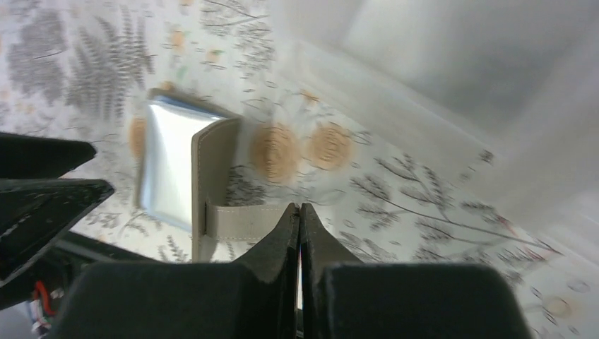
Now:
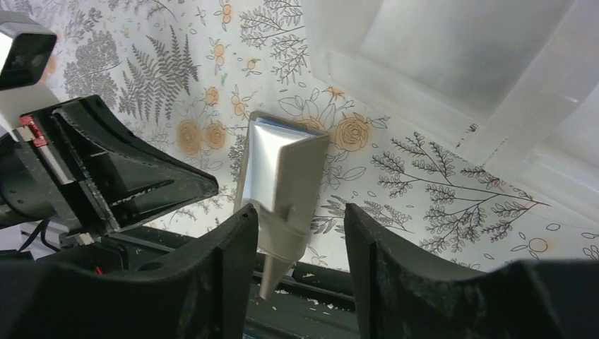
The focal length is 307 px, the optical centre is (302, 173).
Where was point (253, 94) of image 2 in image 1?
[214, 93]
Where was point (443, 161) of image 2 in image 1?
[439, 190]
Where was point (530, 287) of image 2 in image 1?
on the gripper
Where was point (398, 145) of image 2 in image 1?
[383, 166]
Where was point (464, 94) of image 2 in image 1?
[470, 108]
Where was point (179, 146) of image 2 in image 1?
[130, 149]
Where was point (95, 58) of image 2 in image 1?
[40, 40]
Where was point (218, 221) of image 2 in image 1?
[171, 239]
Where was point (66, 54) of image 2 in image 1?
[9, 33]
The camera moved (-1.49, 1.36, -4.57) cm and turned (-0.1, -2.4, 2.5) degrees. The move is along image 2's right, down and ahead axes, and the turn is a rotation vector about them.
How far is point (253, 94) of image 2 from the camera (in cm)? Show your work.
Same point in image 1: (214, 93)
Lens distortion: small
Corrected for the turn = (214, 93) rotated by (0.1, 2.4, -2.5) degrees = (224, 97)
Shift in x = 224 - 253 = -29 px
Pixels from centre = 224 - 302 = -78 px
Depth = (focal length * move right - pixels from centre * move ahead) / shift = (307 * (-1.49) - (-78) * (-4.57)) / (-29) = (-457.43 - 356.46) / (-29) = -813.89 / (-29) = 28.1 cm
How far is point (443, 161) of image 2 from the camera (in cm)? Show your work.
Same point in image 1: (439, 190)
Lens distortion: small
Corrected for the turn = (439, 190) rotated by (0.1, 2.4, -2.5) degrees = (455, 183)
Shift in y = 183 - 161 = 22 px
Pixels from centre = 183 - 173 = 10 px
Depth = (focal length * move down - pixels from centre * move ahead) / shift = (307 * 1.36 - 10 * (-4.57)) / 22 = (417.52 - (-45.7)) / 22 = 463.22 / 22 = 21.1 cm
